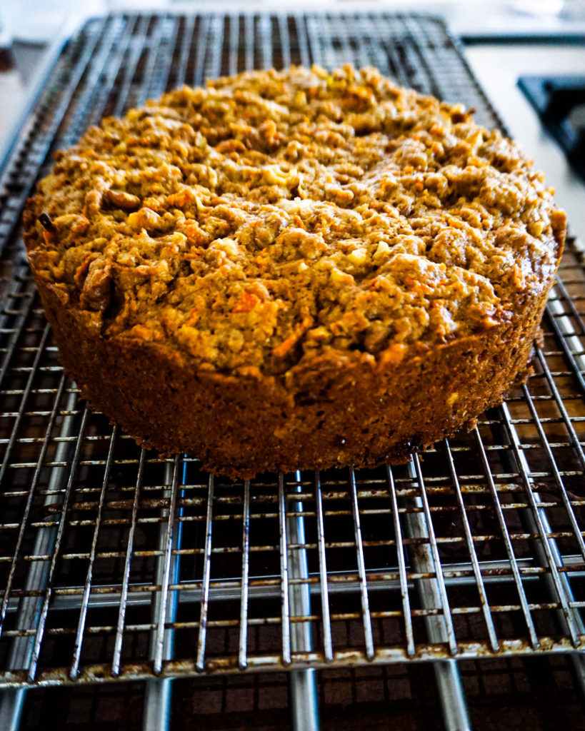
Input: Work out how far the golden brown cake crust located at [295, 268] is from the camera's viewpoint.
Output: Roughly 32.2 centimeters.
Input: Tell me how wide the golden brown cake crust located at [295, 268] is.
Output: Roughly 22.0 centimeters.
